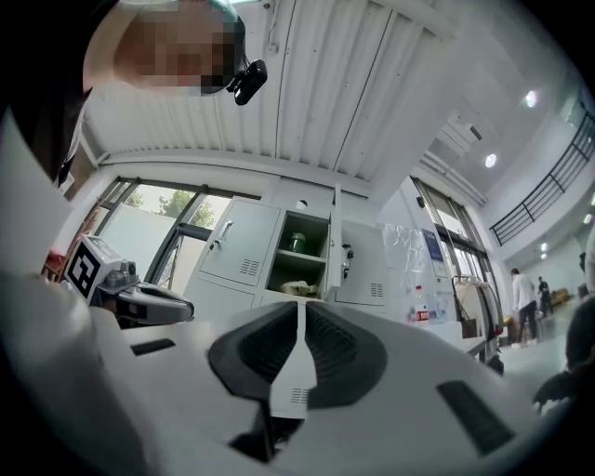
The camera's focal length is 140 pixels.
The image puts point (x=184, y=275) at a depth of 1.24 m.
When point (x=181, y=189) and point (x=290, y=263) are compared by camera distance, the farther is point (x=181, y=189).
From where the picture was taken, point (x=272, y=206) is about 0.75 m away.
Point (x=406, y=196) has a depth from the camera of 1.89 m.
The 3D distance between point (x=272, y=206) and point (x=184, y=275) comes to 1.33 m.
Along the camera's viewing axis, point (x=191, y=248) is 1.38 m out.
